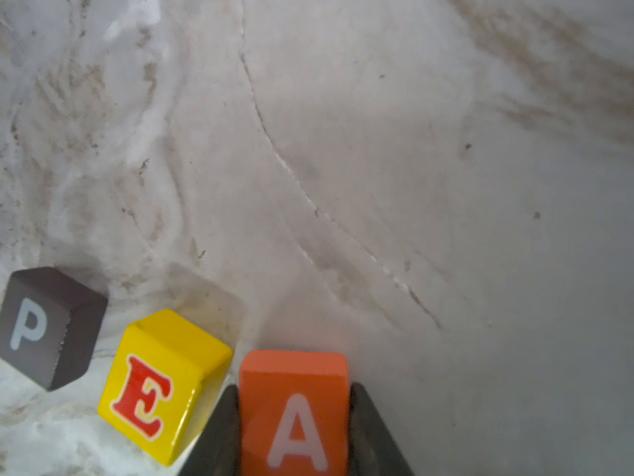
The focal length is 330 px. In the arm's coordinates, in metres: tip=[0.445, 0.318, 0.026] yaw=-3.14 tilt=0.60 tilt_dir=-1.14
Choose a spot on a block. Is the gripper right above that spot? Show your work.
Block: pixel (295, 426)
Where the gripper would land: (296, 401)
Gap right in the image: about 0.003 m
Gap up in the image: about -0.001 m
Image right, in the arm's axes = (cos(yaw), sin(yaw)) = (cos(-3.14), sin(-3.14)) = (-1.000, -0.002)
Image up, in the arm's axes = (-sin(yaw), cos(yaw)) = (0.002, -1.000)
Move = gap right * image right + gap up * image up = 0.003 * (-1.000, -0.002) + (-0.001) * (0.002, -1.000) = (-0.003, 0.001) m
Goal = tip + move = (0.445, 0.318) + (-0.003, 0.001) = (0.442, 0.319) m
Length of the move = sqrt((-0.003)^2 + 0.001^2) = 0.003 m
Lined up (within 0.02 m)? 0.003 < 0.02, so yes
